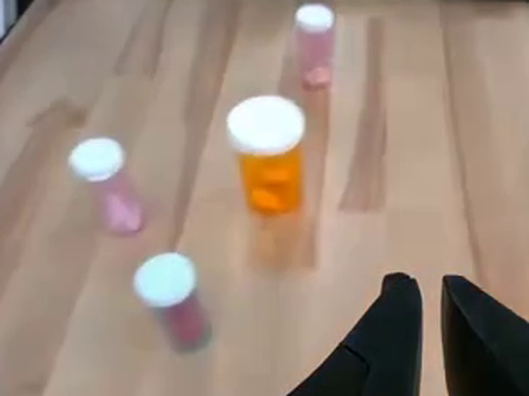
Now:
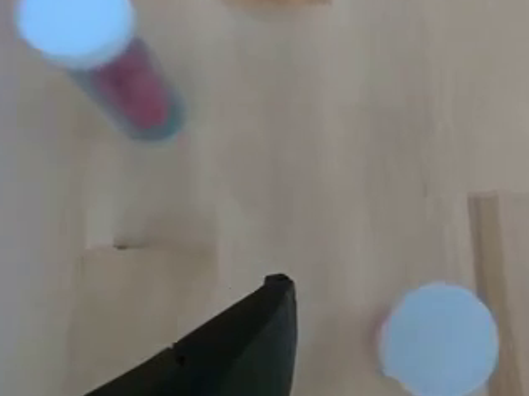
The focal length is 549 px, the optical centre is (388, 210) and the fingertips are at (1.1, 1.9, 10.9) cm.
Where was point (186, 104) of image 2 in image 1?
[214, 330]
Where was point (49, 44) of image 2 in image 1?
[150, 295]
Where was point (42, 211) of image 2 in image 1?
[109, 393]
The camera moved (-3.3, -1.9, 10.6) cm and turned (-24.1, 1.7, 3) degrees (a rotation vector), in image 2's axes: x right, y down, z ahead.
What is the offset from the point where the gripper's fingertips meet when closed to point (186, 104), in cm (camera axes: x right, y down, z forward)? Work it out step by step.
In image 1: (214, 330)
Lens distortion: small
Corrected for the turn = (214, 330) rotated by (24.1, -1.7, -3) degrees = (197, 105)
Parallax in x = 197 - 186 = 11 px
Pixels from centre = 197 - 388 = -191 px
Depth = (focal length × move right - pixels from centre × move ahead) / parallax = (549 × (-3.3) - (-191) × 10.6) / 11 = (-1811.7 - (-2024.6)) / 11 = 212.9 / 11 = 19.4 cm
Right of the camera = (x - centre x) × depth / focal length = (186 - 388) × 19.4 / 549 = -7.1 cm
Down from the camera = (y - centre y) × depth / focal length = (104 - 210) × 19.4 / 549 = -3.7 cm
From the fingertips = (right, down, depth) - fingertips = (-7.1, -3.7, 19.4) - (1.1, 1.9, 10.9) = (-8.2, -5.6, 8.5) cm
Between the fingers? no
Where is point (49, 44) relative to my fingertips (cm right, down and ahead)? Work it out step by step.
In image 1: (150, 295)
Lens distortion: small
Corrected for the turn = (150, 295) rotated by (24.1, -1.7, -3) degrees = (124, 73)
Parallax in x = 124 - 49 = 75 px
Pixels from centre = 124 - 388 = -264 px
Depth = (focal length × move right - pixels from centre × move ahead) / parallax = (549 × (-3.3) - (-264) × 10.6) / 75 = (-1811.7 - (-2798.4)) / 75 = 986.7 / 75 = 13.2 cm
Right of the camera ≈ -8.3 cm
Down from the camera ≈ -4.1 cm
From the fingertips = (right, down, depth) - fingertips = (-8.3, -4.1, 13.2) - (1.1, 1.9, 10.9) = (-9.4, -6.0, 2.3) cm
Between the fingers? no
